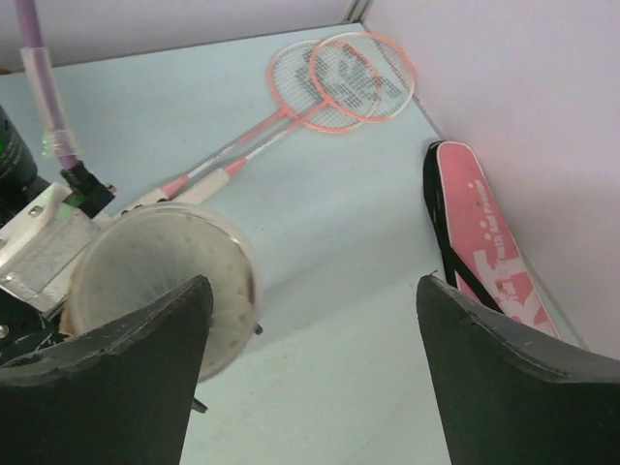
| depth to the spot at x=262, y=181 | 64.5 cm |
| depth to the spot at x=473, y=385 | 9.6 cm |
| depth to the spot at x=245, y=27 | 78.4 cm |
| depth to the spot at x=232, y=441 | 48.9 cm |
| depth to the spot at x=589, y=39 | 58.2 cm |
